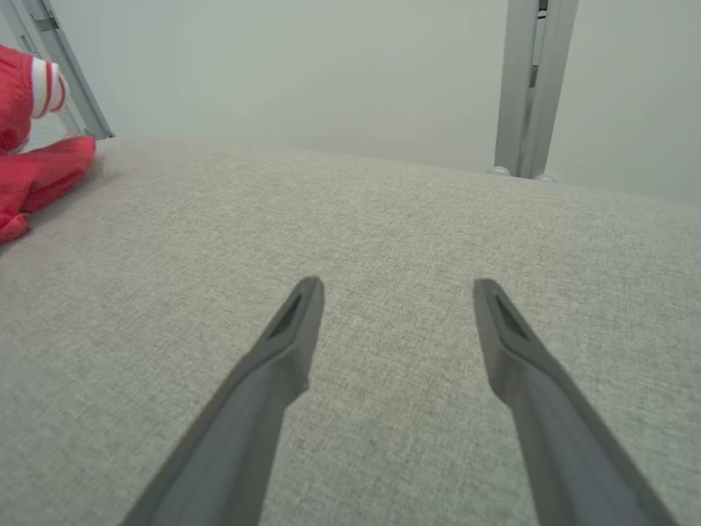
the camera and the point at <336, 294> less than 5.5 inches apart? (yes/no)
no
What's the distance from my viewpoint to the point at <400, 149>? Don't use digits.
twenty-four inches
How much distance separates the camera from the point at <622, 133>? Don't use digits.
eighteen inches
